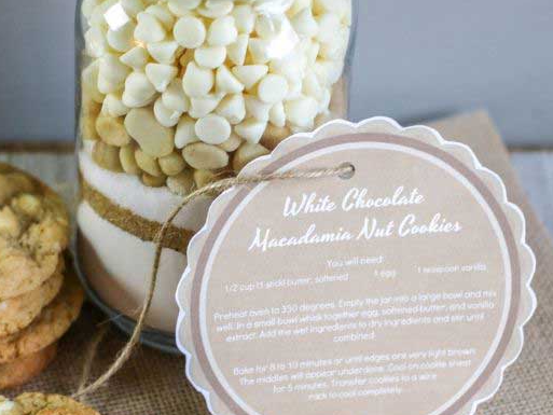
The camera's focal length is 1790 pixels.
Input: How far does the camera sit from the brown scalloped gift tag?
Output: Around 57.3 cm.
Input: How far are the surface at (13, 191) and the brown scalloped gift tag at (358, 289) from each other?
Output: Around 13.0 cm.
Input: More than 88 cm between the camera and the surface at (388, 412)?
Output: No.
